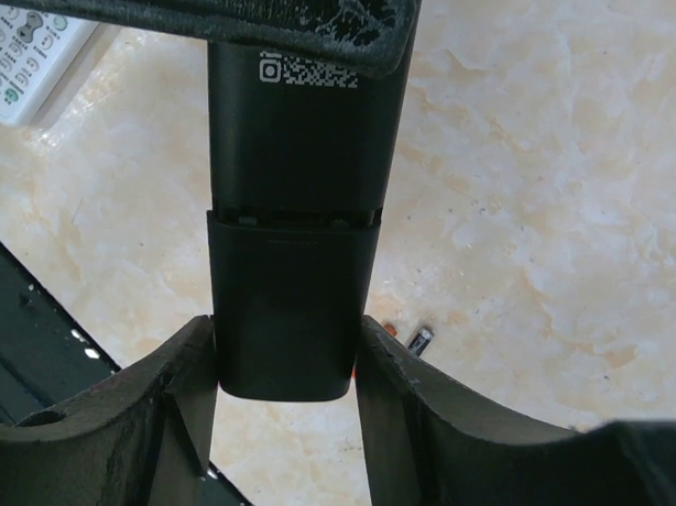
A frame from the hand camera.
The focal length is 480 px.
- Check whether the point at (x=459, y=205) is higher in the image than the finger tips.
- Yes
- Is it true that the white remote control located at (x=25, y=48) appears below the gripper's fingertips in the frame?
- No
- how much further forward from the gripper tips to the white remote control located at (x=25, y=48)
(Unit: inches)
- 7.6 in
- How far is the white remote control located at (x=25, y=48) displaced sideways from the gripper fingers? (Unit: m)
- Left: 0.155 m
